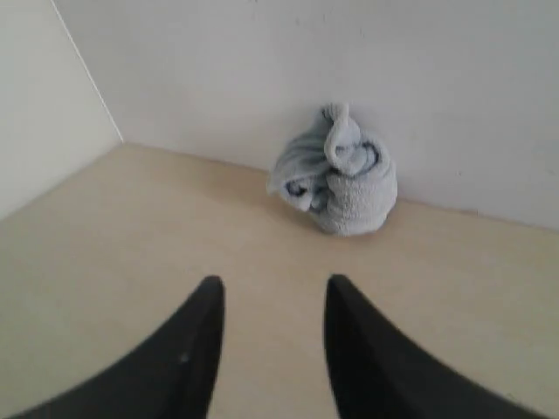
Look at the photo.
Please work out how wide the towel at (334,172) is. Roughly 0.164 meters
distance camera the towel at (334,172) Roughly 0.555 meters
